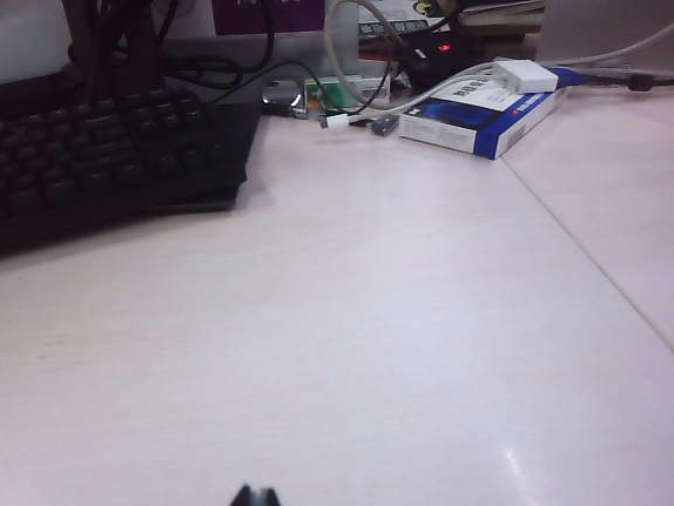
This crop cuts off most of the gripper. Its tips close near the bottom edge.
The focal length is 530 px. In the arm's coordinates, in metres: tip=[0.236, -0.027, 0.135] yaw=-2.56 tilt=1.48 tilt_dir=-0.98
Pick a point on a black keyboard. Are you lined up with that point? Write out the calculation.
Black keyboard: at (26, 181)
Where the gripper would land, going straight down: below the image
Error right in the image ≈ -0.196 m
Error up in the image ≈ 0.288 m
Image right, in the arm's axes = (cos(yaw), sin(yaw)) = (cos(-2.56), sin(-2.56)) = (-0.836, -0.549)
Image up, in the arm's axes = (-sin(yaw), cos(yaw)) = (0.549, -0.836)
Move = error right × image right + error up × image up = -0.196 × (-0.836, -0.549) + 0.288 × (0.549, -0.836) = (0.322, -0.133) m
New position = tip + move = (0.236, -0.027) + (0.322, -0.133) = (0.558, -0.160) m
Distance to move = √(0.322² + (-0.133)²) = 0.348 m
Lined up (within 0.02 m)? 0.348 ≥ 0.02, so no
